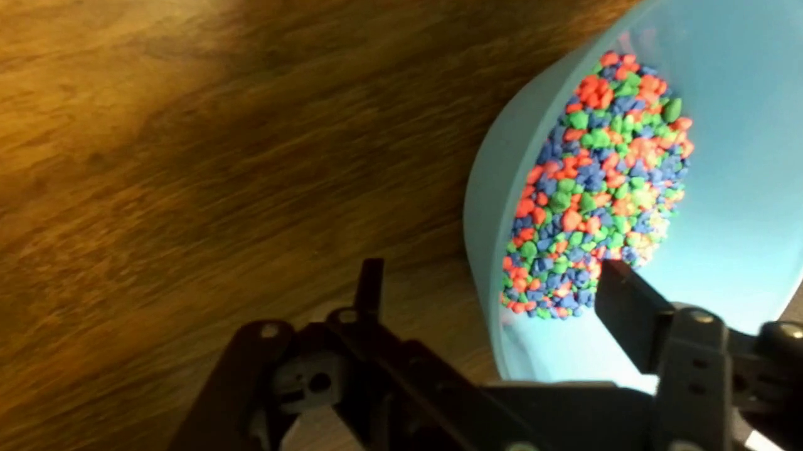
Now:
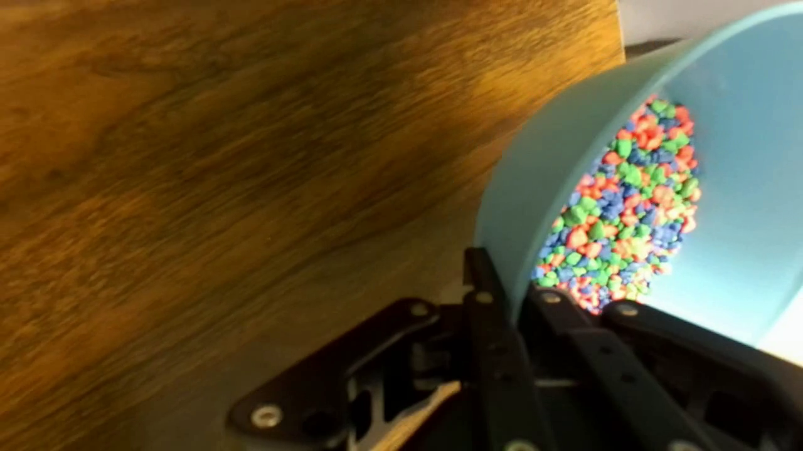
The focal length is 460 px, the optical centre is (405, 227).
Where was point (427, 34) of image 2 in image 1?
[519, 38]
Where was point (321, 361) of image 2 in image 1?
on the gripper
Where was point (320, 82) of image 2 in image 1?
[390, 83]
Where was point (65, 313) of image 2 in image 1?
[92, 307]
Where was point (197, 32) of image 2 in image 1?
[258, 18]
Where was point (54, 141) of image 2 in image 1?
[98, 123]
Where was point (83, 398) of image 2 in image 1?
[101, 400]
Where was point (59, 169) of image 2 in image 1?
[101, 153]
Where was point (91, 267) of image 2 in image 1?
[123, 261]
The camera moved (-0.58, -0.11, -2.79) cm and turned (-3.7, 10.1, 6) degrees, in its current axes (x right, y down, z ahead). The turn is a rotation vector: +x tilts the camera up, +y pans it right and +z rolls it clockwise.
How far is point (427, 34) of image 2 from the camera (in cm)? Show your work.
In image 1: (519, 38)
Lens distortion: small
Corrected for the turn = (519, 38) rotated by (3.7, -10.1, -6) degrees = (416, 1)
Parallax in y = 1 - 34 = -33 px
Pixels from centre = 1 - 227 = -226 px
Depth = (focal length · move down - pixels from centre · move ahead) / parallax = (460 · (-0.11) - (-226) · (-2.79)) / (-33) = (-50.6 - 630.54) / (-33) = -681.14 / (-33) = 20.6 cm
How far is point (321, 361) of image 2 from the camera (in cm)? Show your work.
In image 1: it moves with the camera, so can't triangulate
Depth ≈ 9.9 cm
